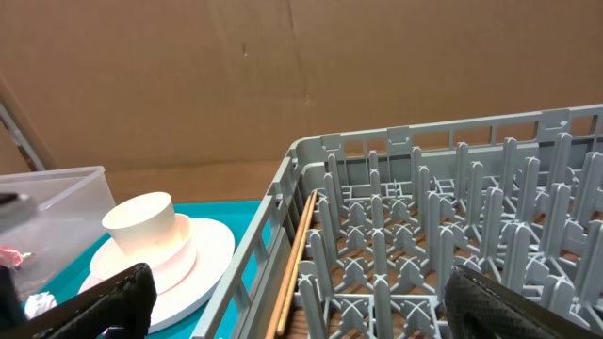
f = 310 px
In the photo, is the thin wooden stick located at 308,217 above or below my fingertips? above
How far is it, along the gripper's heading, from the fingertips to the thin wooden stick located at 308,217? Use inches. 10.5 inches
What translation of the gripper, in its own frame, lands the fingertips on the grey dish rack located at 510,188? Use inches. right 10.5 inches; down 4.4 inches; forward 10.6 inches
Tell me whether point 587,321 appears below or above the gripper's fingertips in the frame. below
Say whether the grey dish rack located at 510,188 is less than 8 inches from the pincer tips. no
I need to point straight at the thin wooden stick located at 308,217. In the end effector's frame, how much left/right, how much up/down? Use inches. right 0.4 inches; down 6.1 inches
